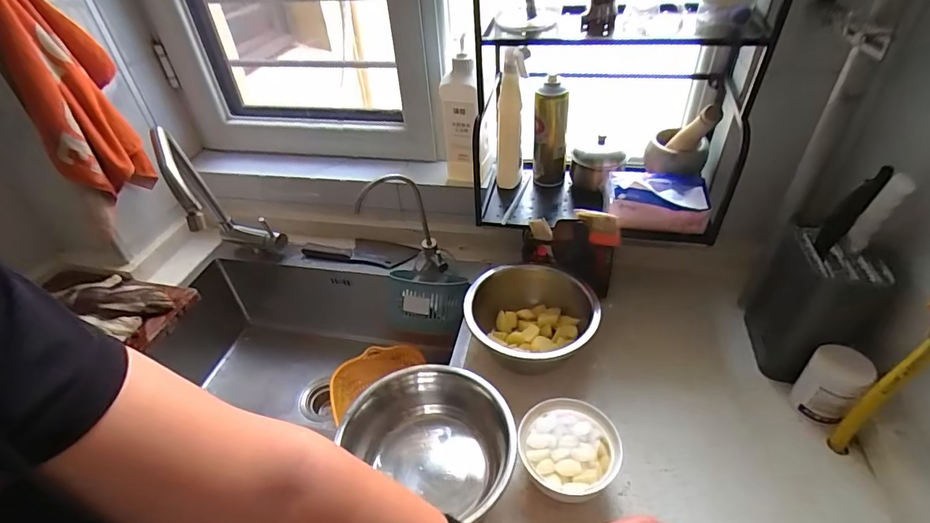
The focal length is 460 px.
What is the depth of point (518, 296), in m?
0.729
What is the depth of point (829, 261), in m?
0.603
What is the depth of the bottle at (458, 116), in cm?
87.0
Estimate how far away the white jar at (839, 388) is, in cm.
65.3
